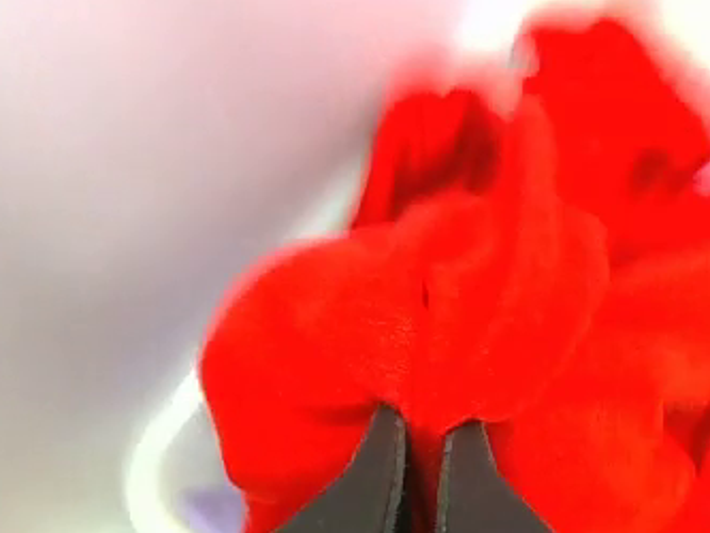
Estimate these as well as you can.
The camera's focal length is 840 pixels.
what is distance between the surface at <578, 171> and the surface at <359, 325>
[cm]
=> approx. 23.0 centimeters
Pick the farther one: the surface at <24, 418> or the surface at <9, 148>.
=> the surface at <24, 418>
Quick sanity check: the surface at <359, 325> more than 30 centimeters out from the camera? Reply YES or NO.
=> NO
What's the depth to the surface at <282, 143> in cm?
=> approx. 34.2 centimeters
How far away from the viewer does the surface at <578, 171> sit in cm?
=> approx. 34.8 centimeters
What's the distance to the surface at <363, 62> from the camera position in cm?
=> approx. 35.7 centimeters
